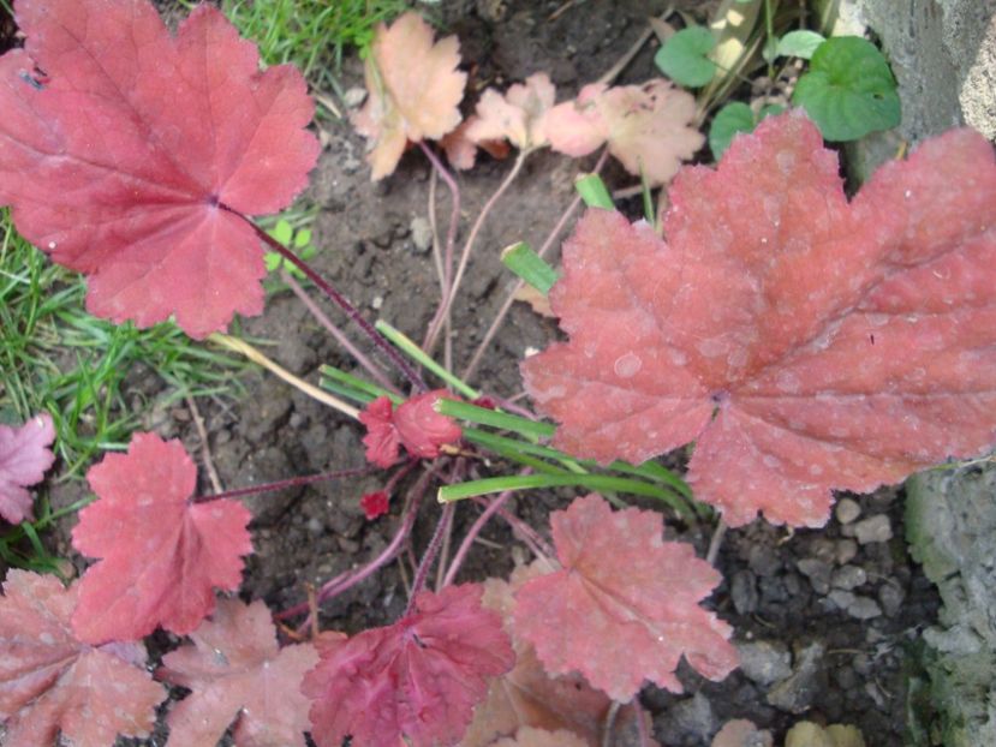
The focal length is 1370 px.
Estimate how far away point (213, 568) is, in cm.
34.6
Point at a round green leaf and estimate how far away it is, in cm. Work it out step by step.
Pixel: (848, 89)
Endpoints: (822, 43), (874, 131)
Size in the image = sqrt((874 - 822)^2 + (131 - 43)^2) = 102 px
True size ≈ 2.7 cm
Distance = focal length * true size / size in the image = 1370 * 2.7 / 102 = 36.3 cm
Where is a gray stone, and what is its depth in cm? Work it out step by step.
Pixel: (799, 682)
Endpoints: (782, 710), (821, 644)
Size in the image = sqrt((821 - 782)^2 + (710 - 644)^2) = 77 px
True size ≈ 2.0 cm
Distance = focal length * true size / size in the image = 1370 * 2.0 / 77 = 35.6 cm
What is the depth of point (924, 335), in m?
0.280
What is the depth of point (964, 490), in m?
0.339
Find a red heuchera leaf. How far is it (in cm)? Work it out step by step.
Pixel: (621, 602)
Endpoints: (556, 551), (732, 669)
Size in the image = sqrt((732 - 556)^2 + (669 - 551)^2) = 212 px
True size ≈ 5.0 cm
Distance = focal length * true size / size in the image = 1370 * 5.0 / 212 = 32.3 cm
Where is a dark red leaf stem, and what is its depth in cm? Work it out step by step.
Pixel: (337, 302)
Endpoints: (221, 203), (428, 388)
Size in the image = sqrt((428 - 221)^2 + (388 - 203)^2) = 278 px
True size ≈ 7.2 cm
Distance = focal length * true size / size in the image = 1370 * 7.2 / 278 = 35.5 cm
